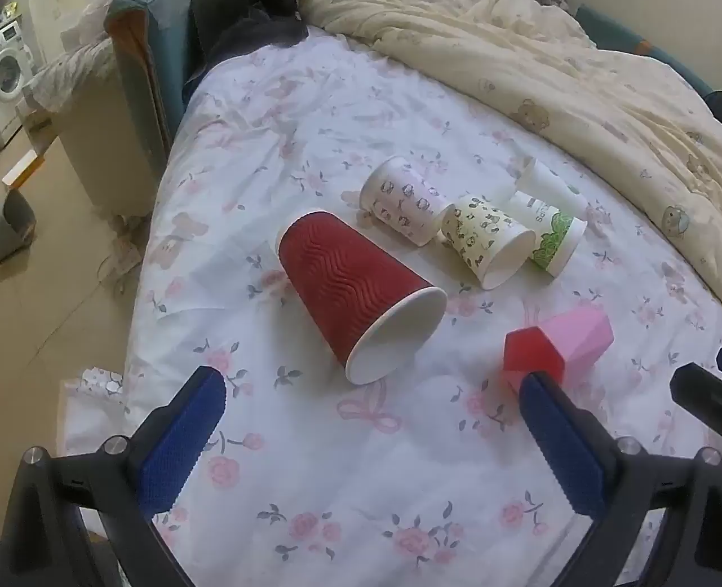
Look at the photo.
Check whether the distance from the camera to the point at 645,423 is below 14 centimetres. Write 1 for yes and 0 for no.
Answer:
0
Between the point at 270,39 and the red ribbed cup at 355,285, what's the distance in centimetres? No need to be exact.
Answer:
approx 70 centimetres
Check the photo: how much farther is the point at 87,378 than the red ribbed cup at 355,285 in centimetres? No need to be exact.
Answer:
Estimated 29 centimetres.
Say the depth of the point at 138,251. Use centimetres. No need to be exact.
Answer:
The point at 138,251 sits about 84 centimetres away.
